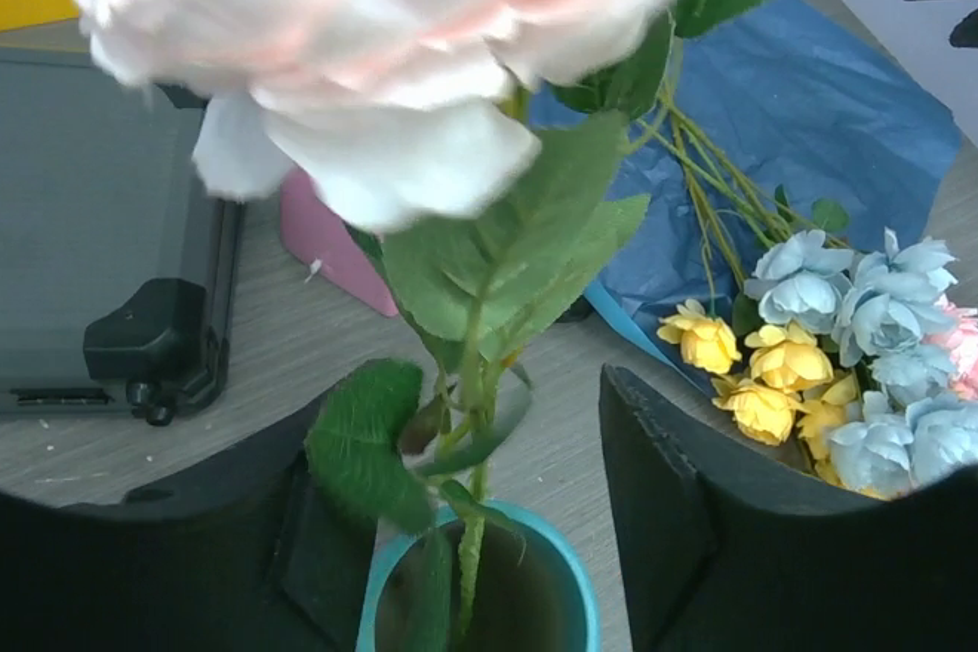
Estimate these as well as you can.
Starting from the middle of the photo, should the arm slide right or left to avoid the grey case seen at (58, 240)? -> right
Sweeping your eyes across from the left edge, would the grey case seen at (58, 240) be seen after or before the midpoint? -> before
